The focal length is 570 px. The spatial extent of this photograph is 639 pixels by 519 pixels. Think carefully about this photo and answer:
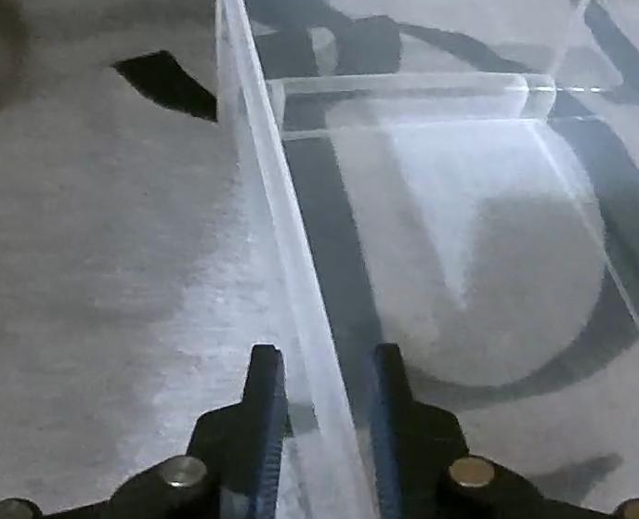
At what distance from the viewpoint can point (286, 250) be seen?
0.111m

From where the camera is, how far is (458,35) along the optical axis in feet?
0.714

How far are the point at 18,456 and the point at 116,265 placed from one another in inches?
2.86

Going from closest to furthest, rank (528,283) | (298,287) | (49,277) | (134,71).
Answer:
(298,287)
(49,277)
(528,283)
(134,71)

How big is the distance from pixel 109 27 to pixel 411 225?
0.167 metres

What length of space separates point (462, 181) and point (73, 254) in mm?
152

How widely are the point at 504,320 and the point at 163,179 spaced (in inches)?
5.29

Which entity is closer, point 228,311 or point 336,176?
point 228,311

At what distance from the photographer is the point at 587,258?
21.2cm

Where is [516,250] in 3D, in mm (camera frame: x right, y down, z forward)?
(75, -3, 209)

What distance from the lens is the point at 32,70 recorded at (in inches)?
8.90

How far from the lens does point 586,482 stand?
160 millimetres

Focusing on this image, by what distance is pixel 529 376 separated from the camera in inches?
7.08

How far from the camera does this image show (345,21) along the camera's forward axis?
201mm

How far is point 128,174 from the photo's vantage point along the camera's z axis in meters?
0.207

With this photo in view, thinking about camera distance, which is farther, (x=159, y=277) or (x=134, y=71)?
(x=134, y=71)

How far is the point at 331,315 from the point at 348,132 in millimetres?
87

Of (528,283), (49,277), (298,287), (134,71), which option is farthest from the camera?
(134,71)

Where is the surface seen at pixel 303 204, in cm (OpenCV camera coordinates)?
(-0.6, -2.0, 20.9)

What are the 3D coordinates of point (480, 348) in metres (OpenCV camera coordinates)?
(0.054, 0.030, 0.184)

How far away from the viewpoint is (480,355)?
0.599 feet

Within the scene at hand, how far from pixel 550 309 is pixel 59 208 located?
18.3 cm

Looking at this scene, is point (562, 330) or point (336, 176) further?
point (336, 176)
